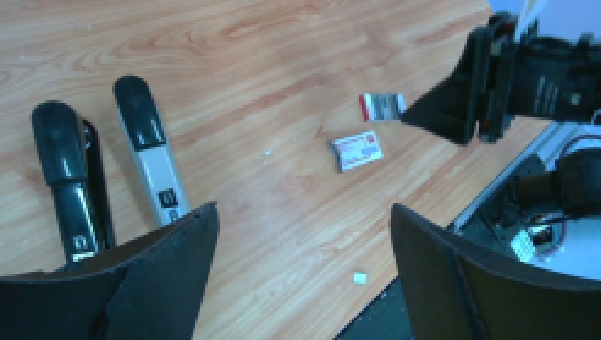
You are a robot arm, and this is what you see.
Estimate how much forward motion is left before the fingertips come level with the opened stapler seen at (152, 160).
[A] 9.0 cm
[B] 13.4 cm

[A]

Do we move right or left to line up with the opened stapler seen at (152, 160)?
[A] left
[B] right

[A]

